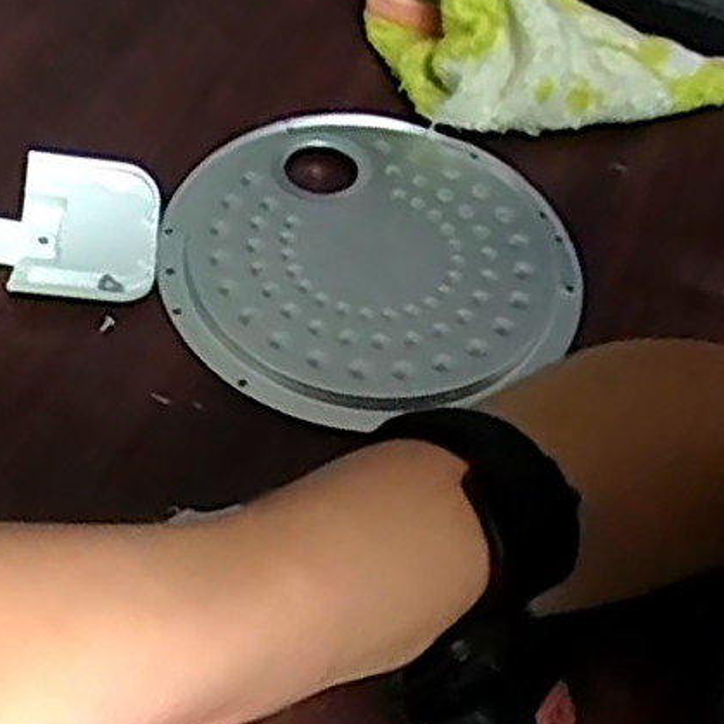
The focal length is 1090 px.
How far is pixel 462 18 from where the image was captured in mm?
534

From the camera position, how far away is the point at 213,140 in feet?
1.903

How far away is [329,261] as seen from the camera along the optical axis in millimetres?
473

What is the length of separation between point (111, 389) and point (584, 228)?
237 mm

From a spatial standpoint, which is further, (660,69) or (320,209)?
(660,69)

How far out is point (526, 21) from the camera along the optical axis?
0.537m

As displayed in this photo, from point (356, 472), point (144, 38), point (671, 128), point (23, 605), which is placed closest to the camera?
point (23, 605)

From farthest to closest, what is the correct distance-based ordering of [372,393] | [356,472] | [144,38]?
1. [144,38]
2. [372,393]
3. [356,472]

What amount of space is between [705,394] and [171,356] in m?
0.210

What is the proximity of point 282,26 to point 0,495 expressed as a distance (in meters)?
0.332

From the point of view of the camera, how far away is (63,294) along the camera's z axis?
44.7 cm

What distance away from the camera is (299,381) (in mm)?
439

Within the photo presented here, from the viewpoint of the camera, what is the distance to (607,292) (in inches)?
19.75

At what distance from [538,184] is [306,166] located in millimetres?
112

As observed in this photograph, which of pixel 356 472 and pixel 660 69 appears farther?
pixel 660 69

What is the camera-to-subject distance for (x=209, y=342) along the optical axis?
1.466 ft

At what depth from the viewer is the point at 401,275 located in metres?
0.474

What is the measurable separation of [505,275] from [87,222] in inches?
7.31

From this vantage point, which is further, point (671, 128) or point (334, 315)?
point (671, 128)

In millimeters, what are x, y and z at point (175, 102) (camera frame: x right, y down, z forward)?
(-102, -141, 596)

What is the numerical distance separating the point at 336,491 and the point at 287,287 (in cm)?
23.6

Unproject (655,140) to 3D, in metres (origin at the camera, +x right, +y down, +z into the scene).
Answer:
(0.146, -0.110, 0.557)

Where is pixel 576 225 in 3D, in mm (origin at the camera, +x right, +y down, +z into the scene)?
(101, -65, 527)
